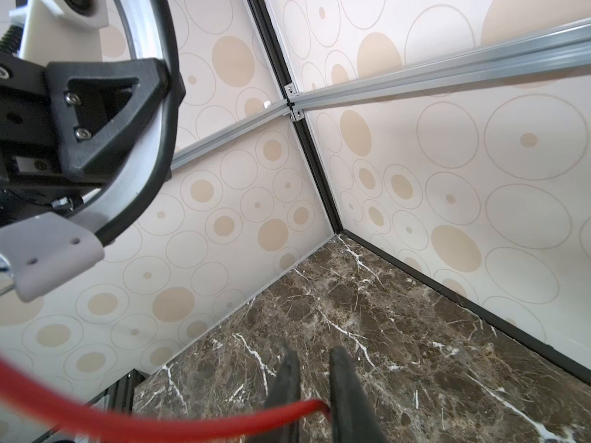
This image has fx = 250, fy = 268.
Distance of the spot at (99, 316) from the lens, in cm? 66.9
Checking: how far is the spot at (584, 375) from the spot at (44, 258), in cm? 61.8
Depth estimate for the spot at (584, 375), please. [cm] 33.7
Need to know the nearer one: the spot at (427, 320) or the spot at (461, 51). spot at (461, 51)
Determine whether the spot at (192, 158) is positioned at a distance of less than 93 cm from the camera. yes
